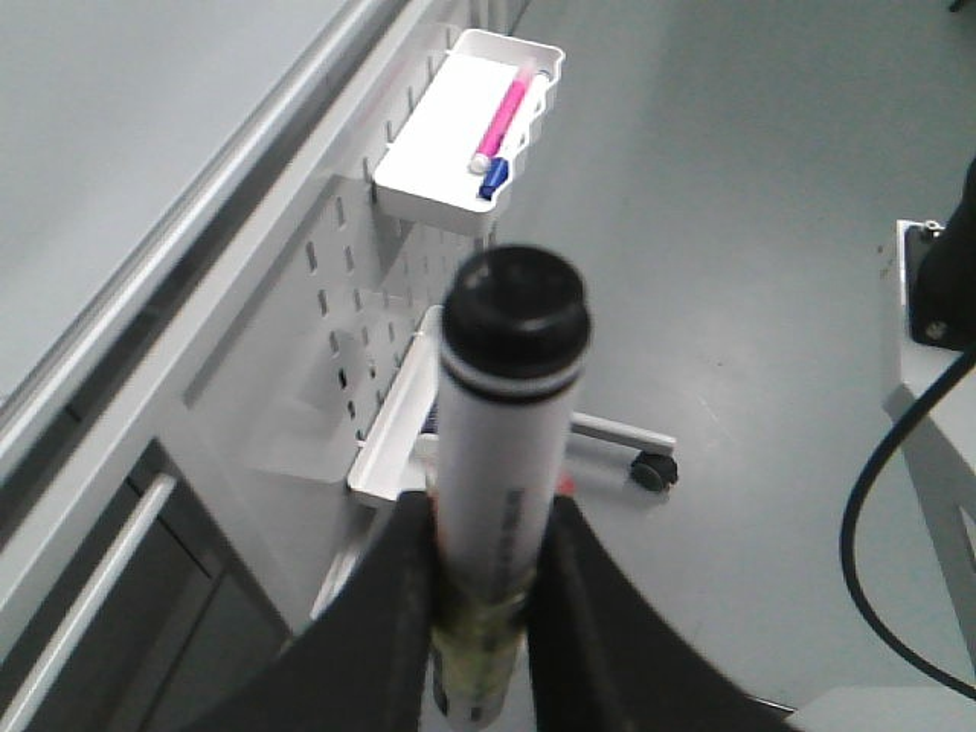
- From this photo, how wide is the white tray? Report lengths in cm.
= 9.2
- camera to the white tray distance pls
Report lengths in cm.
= 56.3
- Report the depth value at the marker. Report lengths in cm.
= 7.5
